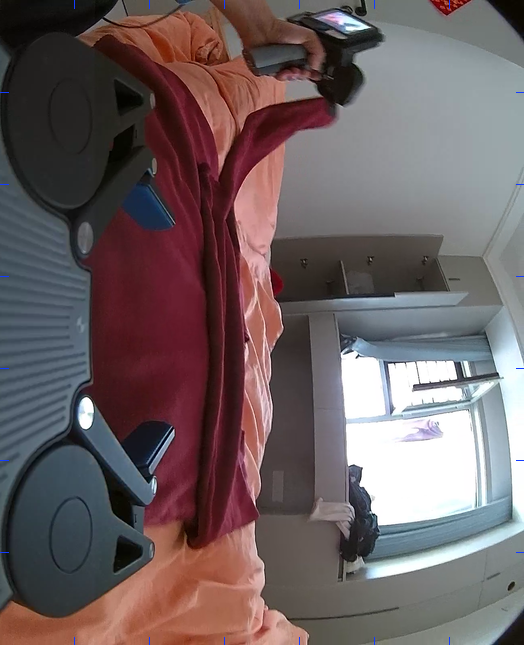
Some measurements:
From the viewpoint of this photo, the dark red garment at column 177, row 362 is 19 centimeters away.
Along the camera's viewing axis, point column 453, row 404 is 208 centimeters out.
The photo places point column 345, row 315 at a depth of 205 centimeters.
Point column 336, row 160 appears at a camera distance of 159 centimeters.
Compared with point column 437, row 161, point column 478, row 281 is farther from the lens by 52 centimeters.
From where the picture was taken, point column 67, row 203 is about 5 centimeters away.
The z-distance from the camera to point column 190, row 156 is 22 centimeters.
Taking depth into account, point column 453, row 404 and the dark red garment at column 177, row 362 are 270 centimeters apart.
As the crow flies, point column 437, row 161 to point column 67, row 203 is 217 centimeters.
